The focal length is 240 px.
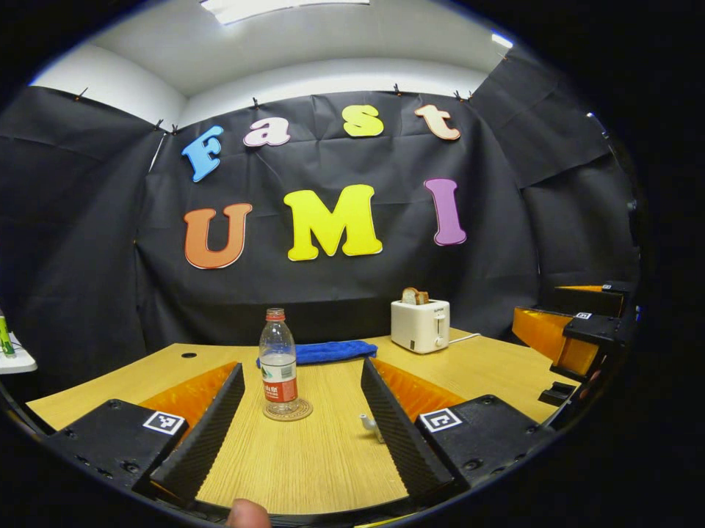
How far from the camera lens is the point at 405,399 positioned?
0.10 meters

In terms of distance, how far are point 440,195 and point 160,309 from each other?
1.26m

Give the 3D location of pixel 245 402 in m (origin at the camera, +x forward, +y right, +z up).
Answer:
(0.339, -0.189, -0.303)

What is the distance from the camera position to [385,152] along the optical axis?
89.6 centimetres

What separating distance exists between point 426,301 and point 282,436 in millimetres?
559

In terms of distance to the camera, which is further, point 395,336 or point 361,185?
point 361,185

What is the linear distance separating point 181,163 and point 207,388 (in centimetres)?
118.8

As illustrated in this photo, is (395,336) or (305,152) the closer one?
(395,336)

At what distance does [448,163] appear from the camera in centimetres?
89.4

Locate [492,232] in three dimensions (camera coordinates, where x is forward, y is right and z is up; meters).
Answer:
(0.857, 0.599, 0.148)

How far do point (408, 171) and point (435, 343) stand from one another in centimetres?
73.9

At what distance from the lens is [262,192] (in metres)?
0.82

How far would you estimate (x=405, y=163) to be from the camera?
0.89 meters

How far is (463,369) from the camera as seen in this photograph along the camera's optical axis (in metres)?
0.47

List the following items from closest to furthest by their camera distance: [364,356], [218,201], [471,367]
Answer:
[471,367], [364,356], [218,201]

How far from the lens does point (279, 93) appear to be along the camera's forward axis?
1.00 meters

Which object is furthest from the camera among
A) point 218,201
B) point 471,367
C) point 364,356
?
point 218,201

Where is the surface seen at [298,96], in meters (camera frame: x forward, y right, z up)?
(0.983, -0.239, 1.089)

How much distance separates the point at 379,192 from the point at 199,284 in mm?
790

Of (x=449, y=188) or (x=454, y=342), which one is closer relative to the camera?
(x=454, y=342)

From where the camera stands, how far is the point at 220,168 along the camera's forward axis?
2.704 feet

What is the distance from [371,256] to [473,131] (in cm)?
94.3

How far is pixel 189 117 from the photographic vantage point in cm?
97.2
